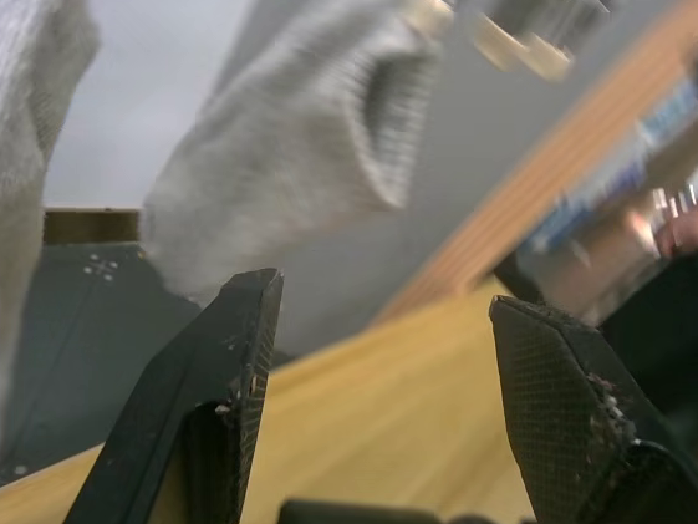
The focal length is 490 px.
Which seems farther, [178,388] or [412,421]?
[412,421]

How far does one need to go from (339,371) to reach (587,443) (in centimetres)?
28.4

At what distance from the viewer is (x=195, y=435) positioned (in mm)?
61

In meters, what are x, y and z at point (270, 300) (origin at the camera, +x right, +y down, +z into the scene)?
(-0.014, 0.007, 0.086)

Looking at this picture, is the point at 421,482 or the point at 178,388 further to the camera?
the point at 421,482

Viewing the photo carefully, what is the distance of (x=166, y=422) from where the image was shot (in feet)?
0.193

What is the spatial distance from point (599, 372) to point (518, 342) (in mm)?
22

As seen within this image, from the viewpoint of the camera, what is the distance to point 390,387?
0.350 m

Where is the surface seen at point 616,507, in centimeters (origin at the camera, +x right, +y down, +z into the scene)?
(3.5, 3.2, 6.1)

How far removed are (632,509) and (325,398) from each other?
26.7 centimetres

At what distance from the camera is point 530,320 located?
0.086 meters

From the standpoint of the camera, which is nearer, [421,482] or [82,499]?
[82,499]

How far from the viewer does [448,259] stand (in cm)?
59.6

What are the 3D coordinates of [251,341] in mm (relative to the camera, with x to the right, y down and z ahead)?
(-14, 11, 70)

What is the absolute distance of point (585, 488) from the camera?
0.209ft

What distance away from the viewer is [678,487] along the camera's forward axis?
0.056 m

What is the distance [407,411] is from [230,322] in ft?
0.949

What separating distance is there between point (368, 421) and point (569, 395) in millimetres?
264

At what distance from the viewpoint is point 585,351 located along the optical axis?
7.2 cm

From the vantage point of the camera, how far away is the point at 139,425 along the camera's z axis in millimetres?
59

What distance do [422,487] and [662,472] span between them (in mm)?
265
